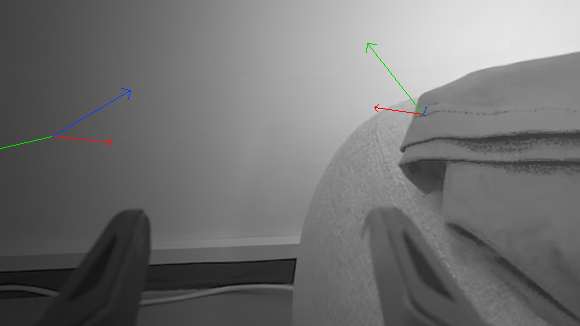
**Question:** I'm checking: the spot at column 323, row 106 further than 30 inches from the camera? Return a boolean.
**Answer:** false

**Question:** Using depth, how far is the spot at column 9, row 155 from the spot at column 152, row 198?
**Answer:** 5.4 inches

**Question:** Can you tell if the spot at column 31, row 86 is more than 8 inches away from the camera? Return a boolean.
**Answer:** true

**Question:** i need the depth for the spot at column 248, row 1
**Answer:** 17.6 inches

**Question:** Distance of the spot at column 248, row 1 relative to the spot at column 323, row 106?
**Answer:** 4.7 inches

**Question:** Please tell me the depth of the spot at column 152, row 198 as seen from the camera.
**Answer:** 21.2 inches

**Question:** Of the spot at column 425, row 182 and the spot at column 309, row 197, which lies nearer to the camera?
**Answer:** the spot at column 425, row 182

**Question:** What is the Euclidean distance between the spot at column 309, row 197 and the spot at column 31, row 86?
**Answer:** 11.0 inches

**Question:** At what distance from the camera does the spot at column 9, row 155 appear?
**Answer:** 19.4 inches

